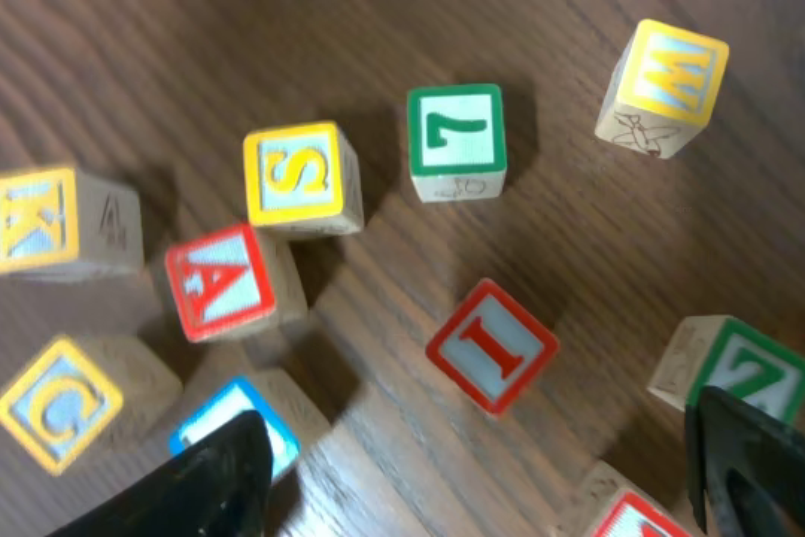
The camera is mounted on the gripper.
If the small pale wooden cube at (69,236) were in the middle of the frame, which direction, right or left, would the camera turn to put the block at (668,73) there instead? Return JSON.
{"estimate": "right"}
Looking at a transparency of this image from its reverse side, is the block at (668,73) to the left or right? Return JSON.
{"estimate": "left"}
After a quarter turn clockwise of the image, which of the block at (668,73) or the small pale wooden cube at (69,236) lies closer to the right edge? Return JSON.
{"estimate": "the block"}
If the small pale wooden cube at (69,236) were pushed to the left in the image, would it end up nearer the photo's centre? Return JSON.
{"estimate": "no"}
Compared with the block at (668,73), does the small pale wooden cube at (69,236) have more room between it and the photo's bottom edge? Return JSON.
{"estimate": "no"}
